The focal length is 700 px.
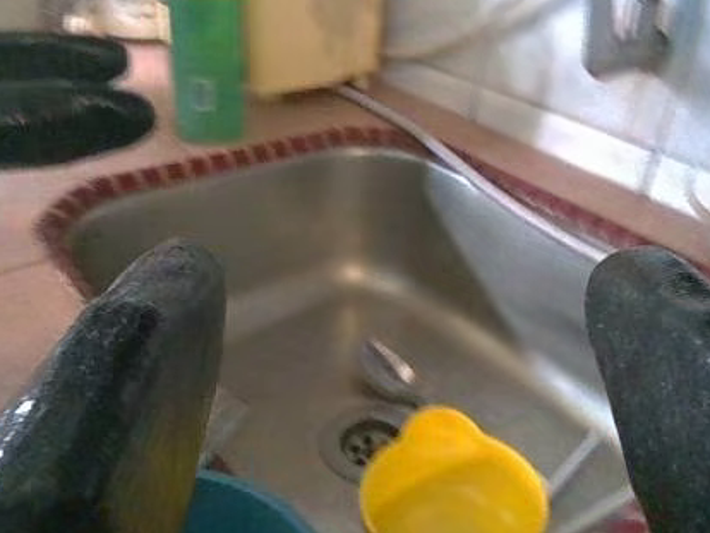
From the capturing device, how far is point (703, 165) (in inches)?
19.64

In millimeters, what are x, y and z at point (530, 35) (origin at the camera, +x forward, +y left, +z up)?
(585, -151, 200)

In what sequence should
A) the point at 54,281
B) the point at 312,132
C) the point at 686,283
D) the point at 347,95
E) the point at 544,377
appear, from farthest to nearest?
the point at 347,95 > the point at 312,132 > the point at 544,377 > the point at 54,281 > the point at 686,283

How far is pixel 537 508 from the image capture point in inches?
15.82

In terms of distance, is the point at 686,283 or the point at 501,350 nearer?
the point at 686,283

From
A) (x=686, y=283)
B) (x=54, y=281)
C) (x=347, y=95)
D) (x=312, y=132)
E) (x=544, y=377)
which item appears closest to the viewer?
(x=686, y=283)

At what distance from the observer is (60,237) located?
457 mm

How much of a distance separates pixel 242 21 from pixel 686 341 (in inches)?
21.46

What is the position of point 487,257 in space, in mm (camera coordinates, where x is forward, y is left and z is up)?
(577, -111, 7)

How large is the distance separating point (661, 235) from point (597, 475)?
0.175 metres

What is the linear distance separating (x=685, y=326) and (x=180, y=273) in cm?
5.8

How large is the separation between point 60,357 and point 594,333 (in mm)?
70

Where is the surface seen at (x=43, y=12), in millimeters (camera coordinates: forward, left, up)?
(832, 381, 311)

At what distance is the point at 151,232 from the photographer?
534mm

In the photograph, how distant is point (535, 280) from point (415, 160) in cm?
15.3

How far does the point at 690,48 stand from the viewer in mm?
483

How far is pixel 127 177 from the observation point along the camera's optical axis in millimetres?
523

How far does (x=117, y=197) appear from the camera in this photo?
0.513m

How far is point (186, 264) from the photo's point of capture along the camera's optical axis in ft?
0.290

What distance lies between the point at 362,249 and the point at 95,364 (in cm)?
59.0

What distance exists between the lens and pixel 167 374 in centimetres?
7.0

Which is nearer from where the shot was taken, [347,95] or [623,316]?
[623,316]

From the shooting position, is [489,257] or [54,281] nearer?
[54,281]
